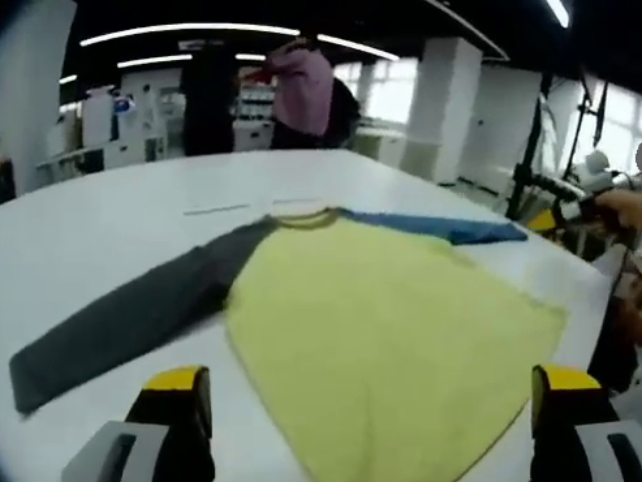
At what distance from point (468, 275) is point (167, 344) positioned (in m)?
0.384

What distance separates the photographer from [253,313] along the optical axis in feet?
0.855

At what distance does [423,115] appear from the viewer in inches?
164.05

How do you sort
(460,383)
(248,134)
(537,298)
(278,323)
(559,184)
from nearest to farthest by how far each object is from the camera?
(460,383) → (278,323) → (537,298) → (559,184) → (248,134)

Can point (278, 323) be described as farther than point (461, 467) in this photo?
Yes

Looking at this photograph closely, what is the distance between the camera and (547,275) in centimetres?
37.0

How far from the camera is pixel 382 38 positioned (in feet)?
14.478

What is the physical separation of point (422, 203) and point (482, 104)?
499.5 centimetres

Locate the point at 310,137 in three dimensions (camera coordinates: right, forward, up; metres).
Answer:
(-0.095, 1.932, 0.753)

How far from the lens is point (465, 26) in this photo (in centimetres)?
281.6

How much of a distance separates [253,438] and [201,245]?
288 millimetres

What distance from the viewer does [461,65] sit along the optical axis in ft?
11.435

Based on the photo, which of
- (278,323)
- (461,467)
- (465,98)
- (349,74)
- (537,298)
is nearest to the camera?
(461,467)

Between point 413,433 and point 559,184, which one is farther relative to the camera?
point 559,184

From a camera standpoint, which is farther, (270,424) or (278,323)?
(278,323)

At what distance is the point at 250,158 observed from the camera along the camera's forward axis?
93.3cm

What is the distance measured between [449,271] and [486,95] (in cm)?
534.2

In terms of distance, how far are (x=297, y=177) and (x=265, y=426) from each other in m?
0.645

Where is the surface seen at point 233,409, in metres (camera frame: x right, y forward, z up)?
(-0.070, 0.170, -0.121)

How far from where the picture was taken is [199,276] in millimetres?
305

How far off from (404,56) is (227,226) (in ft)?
19.296

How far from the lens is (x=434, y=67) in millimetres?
3765

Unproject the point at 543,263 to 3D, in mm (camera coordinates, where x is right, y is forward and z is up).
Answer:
(429, 411, -41)
